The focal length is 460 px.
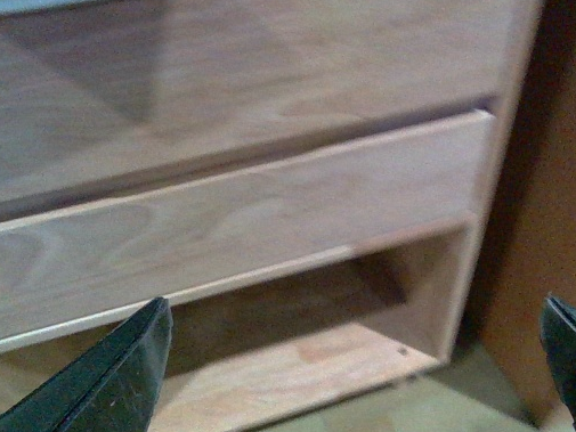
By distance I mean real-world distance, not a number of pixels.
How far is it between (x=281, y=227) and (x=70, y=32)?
0.26 meters

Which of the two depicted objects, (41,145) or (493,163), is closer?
(41,145)

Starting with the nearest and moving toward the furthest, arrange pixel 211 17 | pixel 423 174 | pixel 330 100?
pixel 211 17, pixel 330 100, pixel 423 174

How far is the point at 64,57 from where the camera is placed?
308 mm

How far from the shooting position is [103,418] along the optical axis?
3.00 inches

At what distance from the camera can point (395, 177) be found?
47.3 centimetres

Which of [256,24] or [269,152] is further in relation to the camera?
[269,152]

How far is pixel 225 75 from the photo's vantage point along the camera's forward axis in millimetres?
348

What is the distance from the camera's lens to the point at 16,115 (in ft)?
1.06

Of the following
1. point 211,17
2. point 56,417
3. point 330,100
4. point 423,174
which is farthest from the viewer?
point 423,174

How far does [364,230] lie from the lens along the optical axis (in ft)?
1.68

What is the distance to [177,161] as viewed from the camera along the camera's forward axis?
1.270 ft

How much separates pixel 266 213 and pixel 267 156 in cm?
6.5

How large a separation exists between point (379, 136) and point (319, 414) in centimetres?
50.2

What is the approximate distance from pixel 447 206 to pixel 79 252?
394 mm

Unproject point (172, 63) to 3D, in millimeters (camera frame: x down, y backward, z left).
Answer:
(-110, -330, 83)

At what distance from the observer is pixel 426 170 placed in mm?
479

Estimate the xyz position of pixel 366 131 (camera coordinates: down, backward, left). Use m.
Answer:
(-0.081, -0.431, -0.076)

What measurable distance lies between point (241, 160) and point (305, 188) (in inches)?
2.89

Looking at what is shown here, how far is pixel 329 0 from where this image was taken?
0.33 metres

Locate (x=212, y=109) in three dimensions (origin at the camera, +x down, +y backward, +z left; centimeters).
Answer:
(-8.4, -36.4, 5.9)

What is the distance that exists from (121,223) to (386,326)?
1.706 ft
